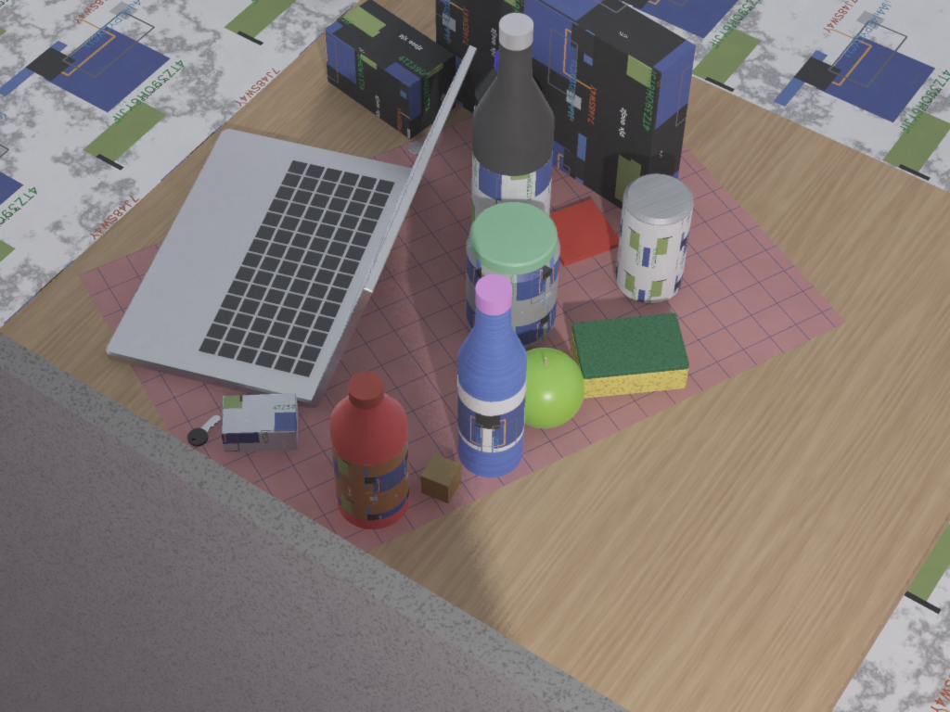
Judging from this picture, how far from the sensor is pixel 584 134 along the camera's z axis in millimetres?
1823

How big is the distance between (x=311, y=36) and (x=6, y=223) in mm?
633

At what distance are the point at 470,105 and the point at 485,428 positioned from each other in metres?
0.478

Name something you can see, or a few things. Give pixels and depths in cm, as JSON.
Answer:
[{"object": "laptop", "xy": [271, 263], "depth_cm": 179.0}, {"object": "can", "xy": [653, 237], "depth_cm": 169.8}]

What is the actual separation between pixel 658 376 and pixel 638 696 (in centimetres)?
32.2

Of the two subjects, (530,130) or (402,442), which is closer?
(402,442)

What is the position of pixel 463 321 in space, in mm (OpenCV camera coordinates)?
(-11, -34, 1763)

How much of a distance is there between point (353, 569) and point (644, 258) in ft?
2.577

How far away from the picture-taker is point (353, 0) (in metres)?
3.189

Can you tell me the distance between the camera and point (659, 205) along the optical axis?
169.3cm

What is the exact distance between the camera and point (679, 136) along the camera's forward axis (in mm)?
1796

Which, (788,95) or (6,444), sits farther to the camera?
(788,95)

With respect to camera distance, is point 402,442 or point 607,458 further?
point 607,458

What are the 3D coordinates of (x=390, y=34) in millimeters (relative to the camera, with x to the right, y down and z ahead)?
(-89, -338, 1906)

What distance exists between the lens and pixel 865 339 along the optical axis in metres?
1.752

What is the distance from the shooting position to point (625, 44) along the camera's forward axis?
1707 mm

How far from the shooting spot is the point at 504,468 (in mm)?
1642

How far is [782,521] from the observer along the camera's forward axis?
1622 mm
